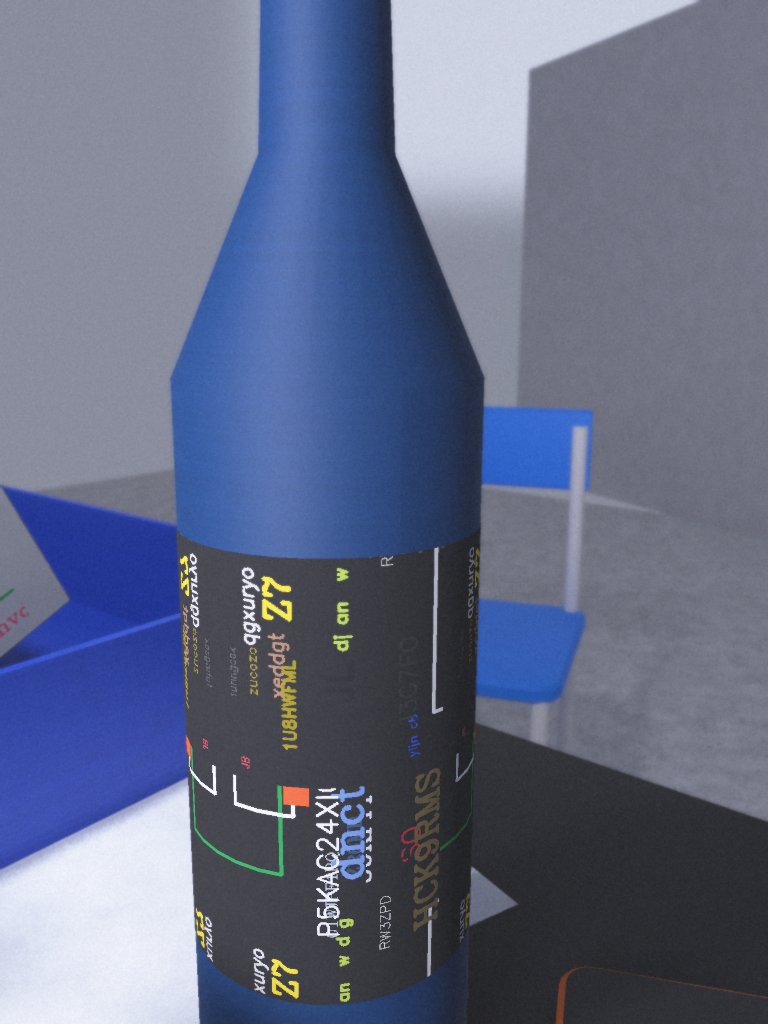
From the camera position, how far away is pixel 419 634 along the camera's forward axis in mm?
201

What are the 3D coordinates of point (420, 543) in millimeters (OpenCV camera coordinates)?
(8, 7, 197)

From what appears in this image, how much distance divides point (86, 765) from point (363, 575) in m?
0.216

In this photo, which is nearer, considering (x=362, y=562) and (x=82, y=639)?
(x=362, y=562)

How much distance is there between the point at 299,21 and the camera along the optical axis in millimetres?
190

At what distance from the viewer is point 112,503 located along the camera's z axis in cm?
498.0

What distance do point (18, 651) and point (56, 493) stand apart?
16.448 feet

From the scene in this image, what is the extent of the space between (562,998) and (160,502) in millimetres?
4932

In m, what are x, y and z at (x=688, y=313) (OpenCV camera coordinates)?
(1.532, -0.999, 4.512)

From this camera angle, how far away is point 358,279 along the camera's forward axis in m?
0.188

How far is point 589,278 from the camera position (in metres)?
5.157

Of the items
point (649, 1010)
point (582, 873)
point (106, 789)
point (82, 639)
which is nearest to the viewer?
point (649, 1010)

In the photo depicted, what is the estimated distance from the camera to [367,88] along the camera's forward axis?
195mm

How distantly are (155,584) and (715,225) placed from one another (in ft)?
14.313

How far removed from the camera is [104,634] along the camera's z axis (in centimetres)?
56.9

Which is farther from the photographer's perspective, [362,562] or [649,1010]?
[649,1010]

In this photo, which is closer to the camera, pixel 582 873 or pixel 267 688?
pixel 267 688

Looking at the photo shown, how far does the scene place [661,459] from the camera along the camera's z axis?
477.3 centimetres

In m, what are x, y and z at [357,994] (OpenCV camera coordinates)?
(-0.006, 0.115, 0.214)

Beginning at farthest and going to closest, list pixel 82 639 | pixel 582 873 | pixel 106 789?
pixel 82 639
pixel 106 789
pixel 582 873

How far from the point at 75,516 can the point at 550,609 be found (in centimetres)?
127.6

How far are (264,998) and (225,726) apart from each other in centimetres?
6.9

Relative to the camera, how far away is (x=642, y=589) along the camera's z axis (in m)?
3.447
